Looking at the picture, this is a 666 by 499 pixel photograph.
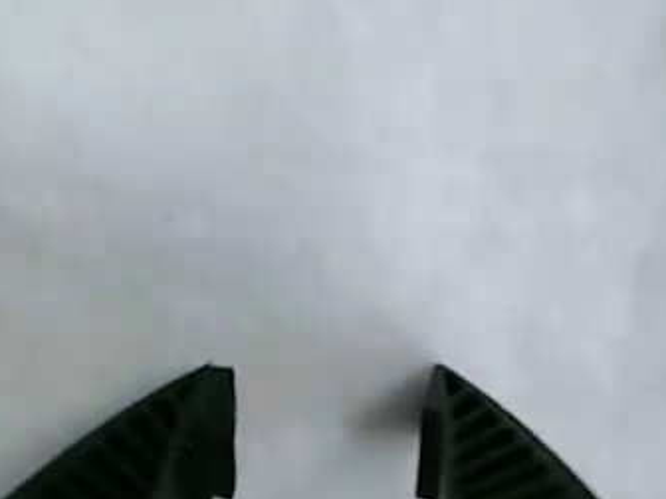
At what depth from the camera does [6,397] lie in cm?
12.4

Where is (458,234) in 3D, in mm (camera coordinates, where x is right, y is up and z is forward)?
(17, 2, 120)

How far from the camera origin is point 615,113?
11.8cm

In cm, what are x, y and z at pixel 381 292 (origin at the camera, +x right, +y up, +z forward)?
(0.7, -0.6, 12.1)

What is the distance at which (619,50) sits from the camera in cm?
11.6

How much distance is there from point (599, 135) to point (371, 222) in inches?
1.23

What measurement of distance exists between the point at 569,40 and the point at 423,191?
0.086 feet

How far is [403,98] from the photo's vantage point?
0.117 metres

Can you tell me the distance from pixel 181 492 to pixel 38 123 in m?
0.052

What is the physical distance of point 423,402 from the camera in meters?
0.124

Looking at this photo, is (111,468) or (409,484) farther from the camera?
(409,484)

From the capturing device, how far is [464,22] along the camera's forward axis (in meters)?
0.116

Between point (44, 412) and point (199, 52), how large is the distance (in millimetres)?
55

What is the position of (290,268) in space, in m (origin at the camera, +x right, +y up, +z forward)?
(-0.006, -0.003, 0.121)

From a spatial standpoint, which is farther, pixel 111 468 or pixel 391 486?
pixel 391 486

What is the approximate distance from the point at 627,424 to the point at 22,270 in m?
0.085

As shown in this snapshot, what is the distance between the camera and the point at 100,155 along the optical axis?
0.388 feet

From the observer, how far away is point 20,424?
0.124 metres

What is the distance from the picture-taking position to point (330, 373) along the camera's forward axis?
0.404 ft

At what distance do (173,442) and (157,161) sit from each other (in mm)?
37
